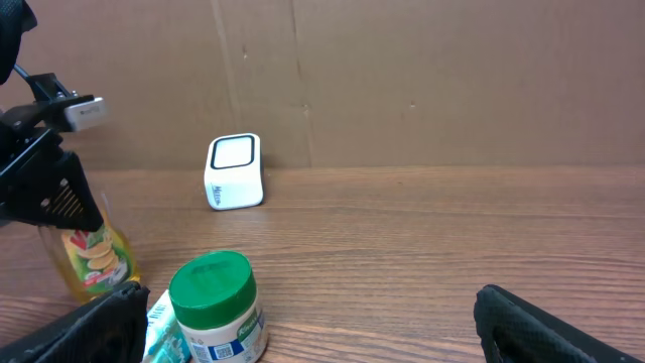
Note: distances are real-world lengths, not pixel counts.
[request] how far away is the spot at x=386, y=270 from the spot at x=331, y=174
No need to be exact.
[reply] 28 cm
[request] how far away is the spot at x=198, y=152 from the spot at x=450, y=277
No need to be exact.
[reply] 56 cm
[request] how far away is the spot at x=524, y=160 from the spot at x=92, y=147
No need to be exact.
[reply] 92 cm
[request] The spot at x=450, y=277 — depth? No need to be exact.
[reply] 35 cm
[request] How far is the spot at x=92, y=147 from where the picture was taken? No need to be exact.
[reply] 77 cm
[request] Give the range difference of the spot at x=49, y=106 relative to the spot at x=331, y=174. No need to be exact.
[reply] -33 cm
